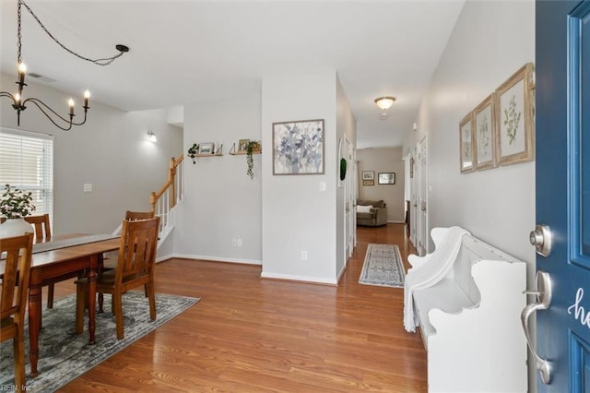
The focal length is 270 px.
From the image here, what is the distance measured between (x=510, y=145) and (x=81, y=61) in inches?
163

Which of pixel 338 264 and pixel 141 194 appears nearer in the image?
pixel 338 264

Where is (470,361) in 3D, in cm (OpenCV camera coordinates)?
(86, 81, 134)

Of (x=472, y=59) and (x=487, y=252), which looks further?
(x=472, y=59)

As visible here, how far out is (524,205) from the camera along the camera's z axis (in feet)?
4.21

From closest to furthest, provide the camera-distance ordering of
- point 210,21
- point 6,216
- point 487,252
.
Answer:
point 487,252 → point 6,216 → point 210,21

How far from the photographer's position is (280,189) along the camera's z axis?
3.56 meters

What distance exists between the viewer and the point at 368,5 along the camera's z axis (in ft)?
7.12

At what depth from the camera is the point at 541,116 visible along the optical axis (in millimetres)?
721

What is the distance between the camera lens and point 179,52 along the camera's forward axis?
2.90 metres

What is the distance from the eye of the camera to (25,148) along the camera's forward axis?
3.61 m

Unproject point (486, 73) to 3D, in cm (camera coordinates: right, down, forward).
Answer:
(123, -79, 175)

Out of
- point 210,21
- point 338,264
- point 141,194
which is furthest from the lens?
point 141,194

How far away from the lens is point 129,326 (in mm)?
2297

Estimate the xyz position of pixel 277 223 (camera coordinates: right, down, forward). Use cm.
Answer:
(-24, 36, 359)

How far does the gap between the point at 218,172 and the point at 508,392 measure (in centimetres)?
411

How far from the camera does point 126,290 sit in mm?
2176

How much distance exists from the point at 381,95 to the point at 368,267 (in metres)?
2.65

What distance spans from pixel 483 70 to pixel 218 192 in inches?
148

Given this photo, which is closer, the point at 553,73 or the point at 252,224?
the point at 553,73

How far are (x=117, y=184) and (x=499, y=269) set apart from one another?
5.51m

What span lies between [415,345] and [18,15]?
13.3 ft

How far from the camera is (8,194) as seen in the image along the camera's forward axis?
6.70 feet
